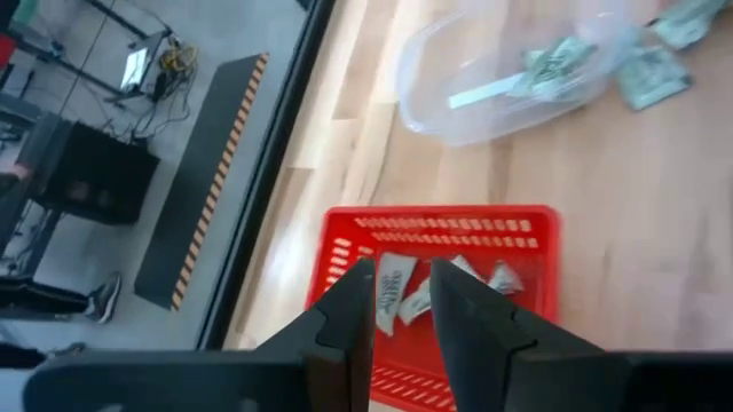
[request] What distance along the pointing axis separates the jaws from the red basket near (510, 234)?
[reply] around 105 millimeters
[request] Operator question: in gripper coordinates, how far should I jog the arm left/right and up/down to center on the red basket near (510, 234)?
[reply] 72 millimeters to the right / 32 millimeters down
